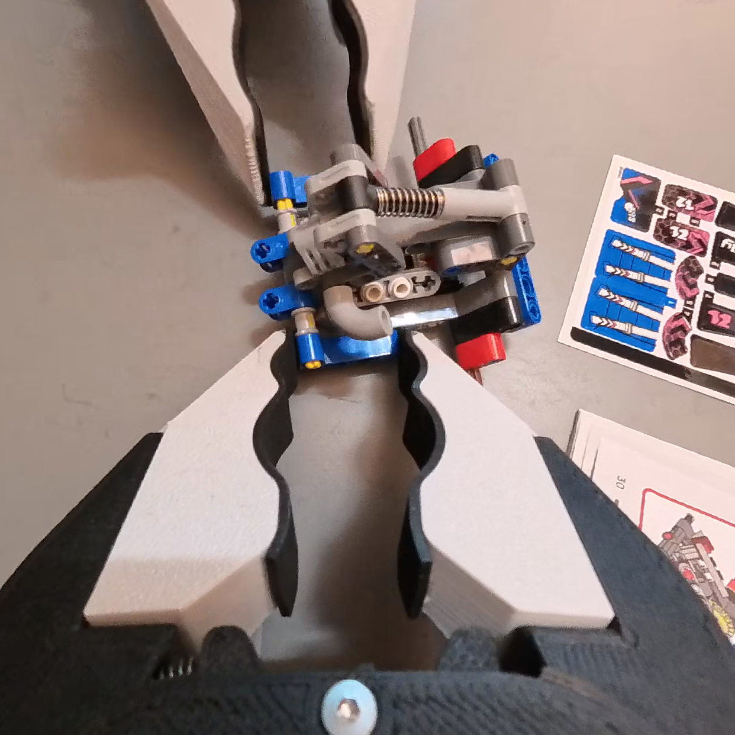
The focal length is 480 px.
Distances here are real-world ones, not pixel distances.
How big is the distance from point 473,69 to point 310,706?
21.4 cm

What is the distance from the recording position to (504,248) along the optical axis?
0.127 meters

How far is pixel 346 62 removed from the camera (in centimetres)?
19.0

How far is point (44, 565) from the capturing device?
6.5 cm

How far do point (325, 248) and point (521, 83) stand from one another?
131 millimetres

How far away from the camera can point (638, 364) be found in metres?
0.160

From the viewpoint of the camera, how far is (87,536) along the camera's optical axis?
0.070 meters

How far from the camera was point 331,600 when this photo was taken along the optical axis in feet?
0.437

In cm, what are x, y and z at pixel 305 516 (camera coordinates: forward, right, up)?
(14.0, -1.9, -4.5)

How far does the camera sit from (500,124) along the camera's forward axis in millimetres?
185

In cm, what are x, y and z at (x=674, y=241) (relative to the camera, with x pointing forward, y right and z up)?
(17.4, 10.7, 4.4)

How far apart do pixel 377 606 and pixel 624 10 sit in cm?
24.8

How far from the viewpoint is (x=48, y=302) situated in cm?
15.5

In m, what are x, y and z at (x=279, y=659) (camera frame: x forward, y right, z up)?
(0.128, -0.025, -0.080)

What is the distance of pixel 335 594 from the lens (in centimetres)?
13.4

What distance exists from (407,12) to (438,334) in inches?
3.62
